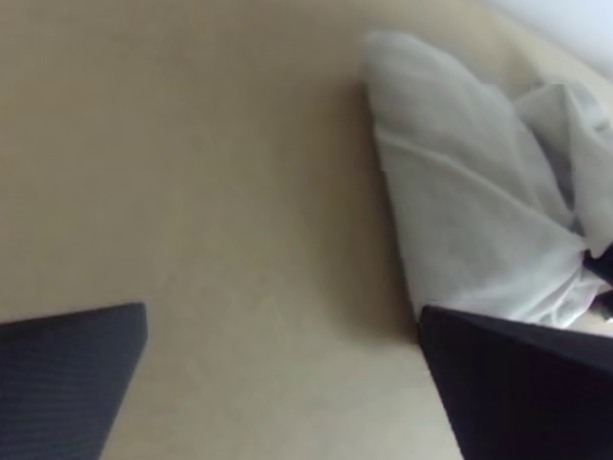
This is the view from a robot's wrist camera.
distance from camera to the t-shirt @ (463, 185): 8 inches
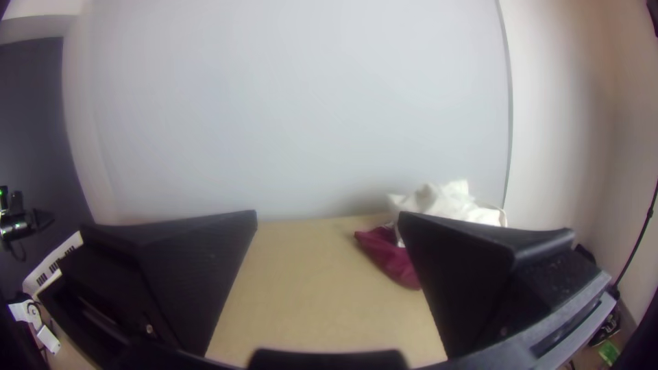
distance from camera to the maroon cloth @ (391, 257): 16 inches
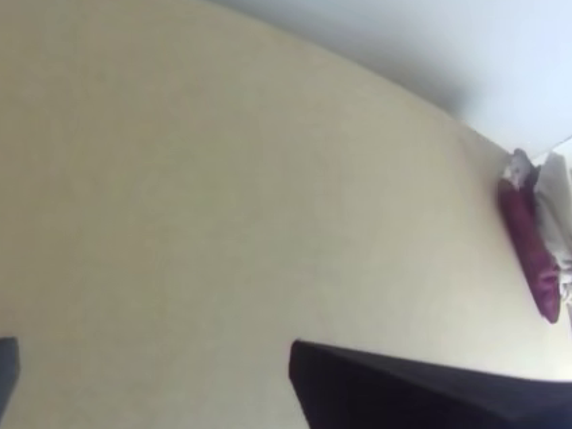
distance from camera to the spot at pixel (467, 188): 22 inches
